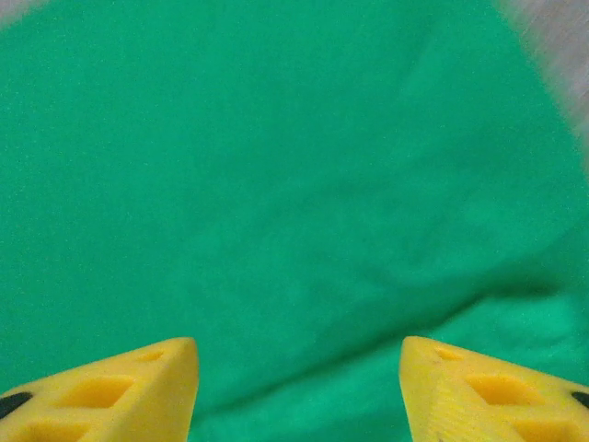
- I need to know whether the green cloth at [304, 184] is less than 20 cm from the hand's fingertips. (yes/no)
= Yes
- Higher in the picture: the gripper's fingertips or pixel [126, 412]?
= The gripper's fingertips
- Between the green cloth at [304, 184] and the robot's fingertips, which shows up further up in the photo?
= The green cloth at [304, 184]
